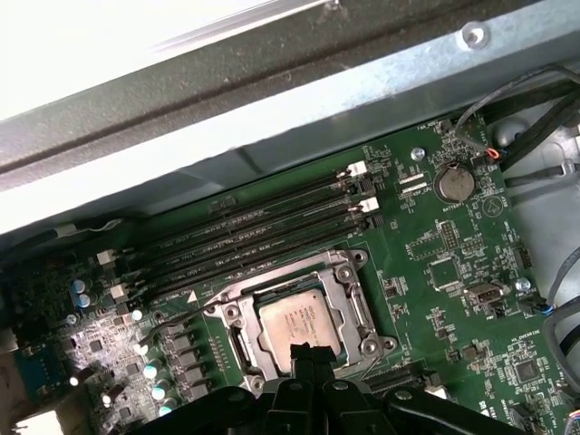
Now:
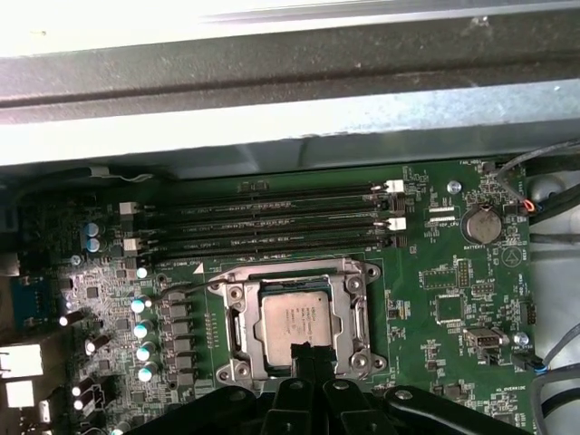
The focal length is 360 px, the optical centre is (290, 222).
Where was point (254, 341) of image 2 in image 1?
[261, 353]
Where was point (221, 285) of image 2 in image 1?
[216, 306]
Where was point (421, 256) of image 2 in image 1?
[404, 229]
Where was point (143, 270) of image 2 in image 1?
[138, 312]
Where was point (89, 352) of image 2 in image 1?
[107, 405]
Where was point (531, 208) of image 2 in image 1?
[496, 156]
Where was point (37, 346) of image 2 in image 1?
[53, 412]
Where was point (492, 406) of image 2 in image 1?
[512, 357]
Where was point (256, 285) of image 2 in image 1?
[250, 298]
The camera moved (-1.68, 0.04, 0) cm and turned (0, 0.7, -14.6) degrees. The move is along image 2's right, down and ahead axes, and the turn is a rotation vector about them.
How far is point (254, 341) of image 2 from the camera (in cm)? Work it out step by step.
Match in image 1: (261, 353)
Lens distortion: small
Without the rotation = (261, 353) rotated by (0, -0.7, 14.6) degrees = (224, 341)
Disparity in x = 224 - 254 = -30 px
Pixels from centre = 224 - 290 = -66 px
Depth = (focal length × move right - pixels from centre × move ahead) / disparity = (360 × (-1.68) - (-66) × 0) / (-30) = (-604.8 - 0) / (-30) = -604.8 / (-30) = 20.2 cm
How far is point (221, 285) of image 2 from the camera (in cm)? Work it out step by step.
Match in image 1: (216, 306)
Lens distortion: small
Without the rotation = (216, 306) rotated by (0, -0.7, 14.6) degrees = (193, 284)
Disparity in x = 193 - 221 = -28 px
Pixels from centre = 193 - 290 = -97 px
Depth = (focal length × move right - pixels from centre × move ahead) / disparity = (360 × (-1.68) - (-97) × 0) / (-28) = (-604.8 - 0) / (-28) = -604.8 / (-28) = 21.6 cm
